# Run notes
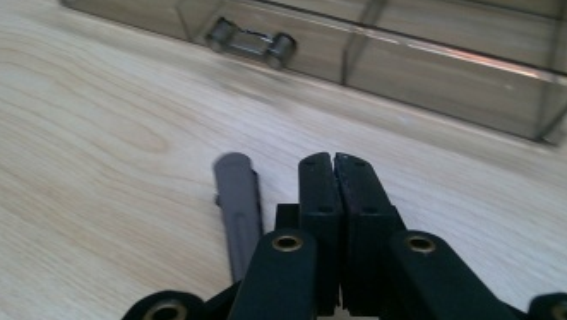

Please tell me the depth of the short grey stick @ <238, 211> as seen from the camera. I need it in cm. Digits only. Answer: 11.1
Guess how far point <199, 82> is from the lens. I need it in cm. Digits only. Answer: 15.4
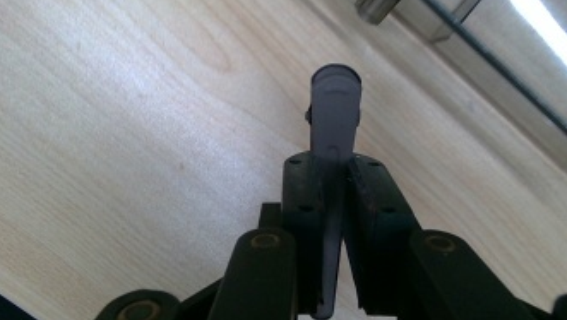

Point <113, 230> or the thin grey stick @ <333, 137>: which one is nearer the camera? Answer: thin grey stick @ <333, 137>
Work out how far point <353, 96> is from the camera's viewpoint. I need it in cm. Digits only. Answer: 8.5
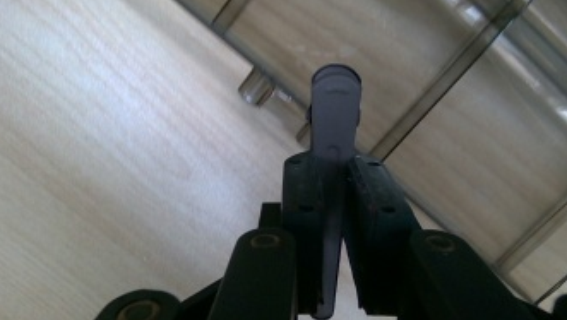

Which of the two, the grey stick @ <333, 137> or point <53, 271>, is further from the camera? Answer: point <53, 271>
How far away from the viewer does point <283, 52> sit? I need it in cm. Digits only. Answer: 13.8
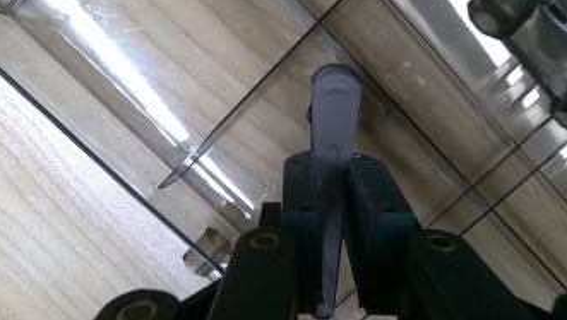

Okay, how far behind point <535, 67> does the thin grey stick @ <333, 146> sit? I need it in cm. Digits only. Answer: 2.7
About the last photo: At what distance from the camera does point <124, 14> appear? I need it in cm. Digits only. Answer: 12.0
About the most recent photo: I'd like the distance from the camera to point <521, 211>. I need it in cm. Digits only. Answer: 12.5
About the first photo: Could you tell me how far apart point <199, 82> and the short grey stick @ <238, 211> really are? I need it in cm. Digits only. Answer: 6.7
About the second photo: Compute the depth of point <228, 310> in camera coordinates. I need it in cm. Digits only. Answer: 5.5
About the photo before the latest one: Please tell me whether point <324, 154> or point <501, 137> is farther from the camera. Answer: point <501, 137>
